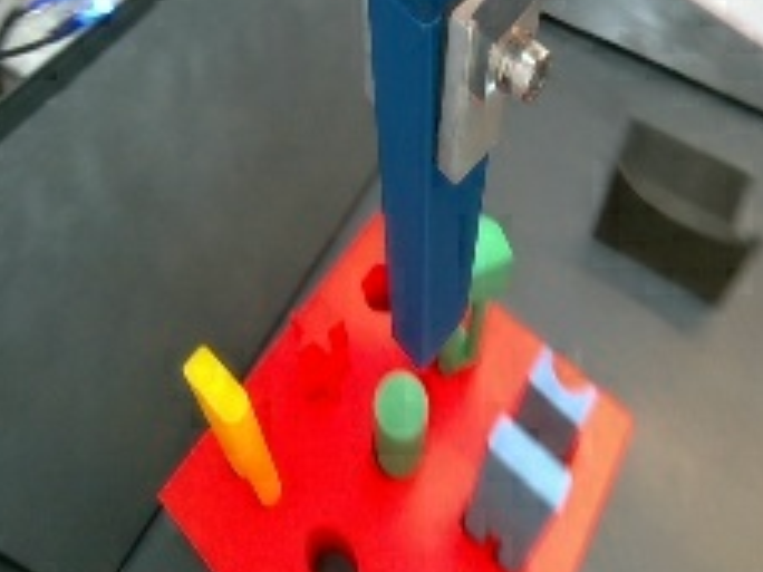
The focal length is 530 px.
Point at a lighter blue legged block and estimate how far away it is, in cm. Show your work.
Position in the image: (523, 486)
Endpoints: (478, 476), (549, 521)
Size in pixels = √((549 - 478)² + (521 - 476)²) = 84 px
Real size ≈ 4.0 cm
Distance = focal length × real size / size in pixels = 530 × 4.0 / 84 = 25.2 cm
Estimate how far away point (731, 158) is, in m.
0.56
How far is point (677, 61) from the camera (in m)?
0.61
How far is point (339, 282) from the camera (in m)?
0.42
